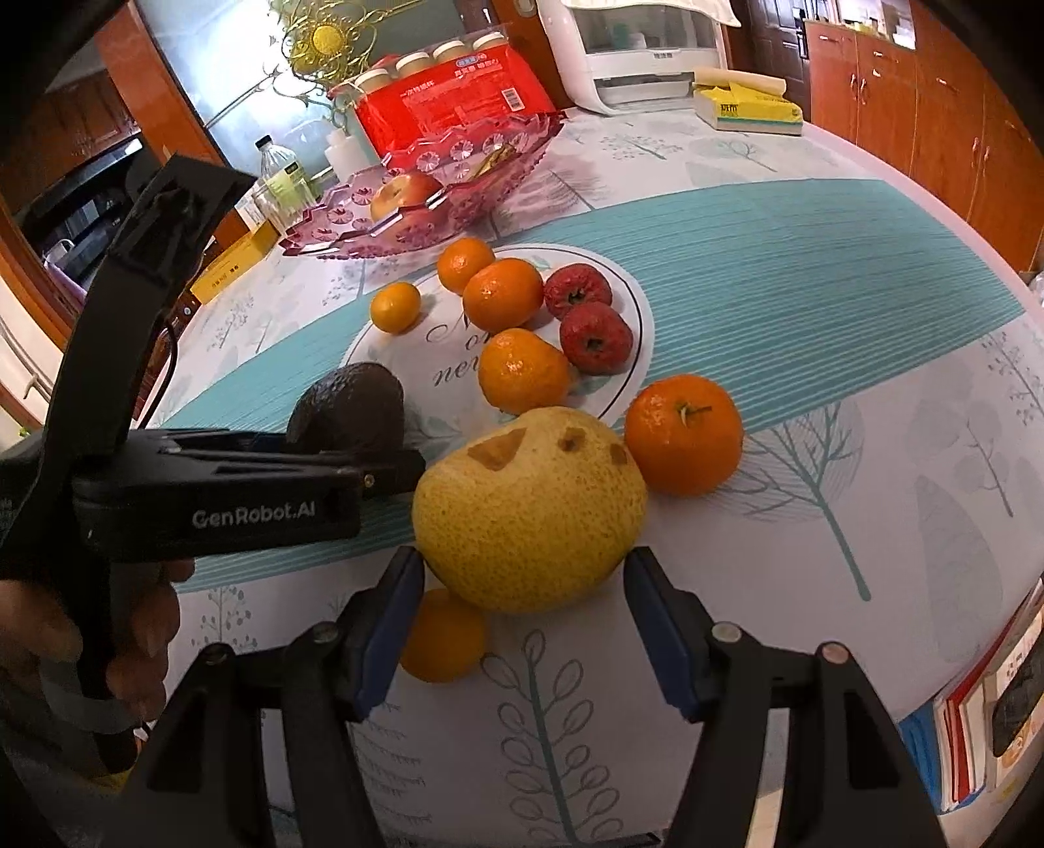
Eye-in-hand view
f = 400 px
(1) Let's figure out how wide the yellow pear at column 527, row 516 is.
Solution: ~64 millimeters
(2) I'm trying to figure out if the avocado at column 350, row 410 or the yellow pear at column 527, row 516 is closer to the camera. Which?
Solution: the yellow pear
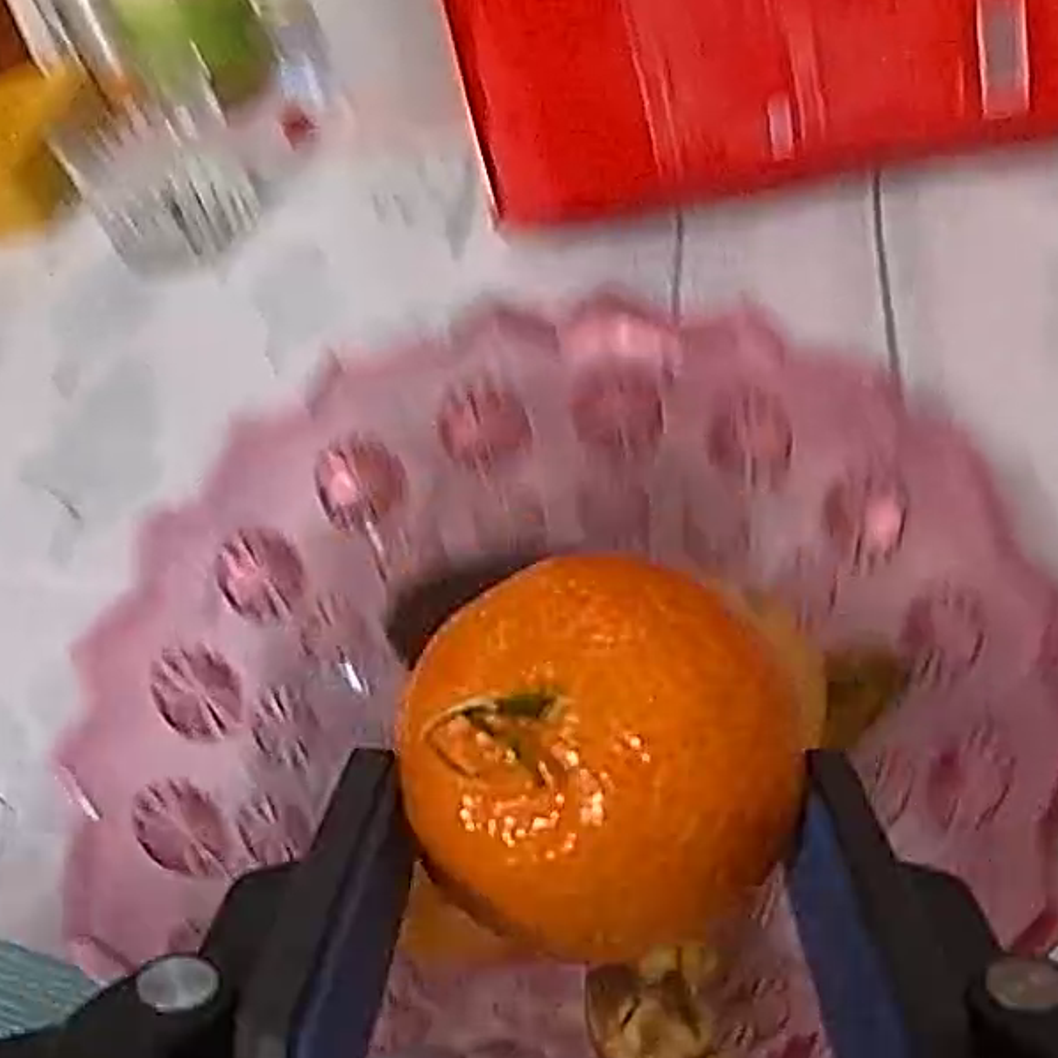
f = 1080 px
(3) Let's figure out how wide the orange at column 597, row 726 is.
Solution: ~43 millimeters
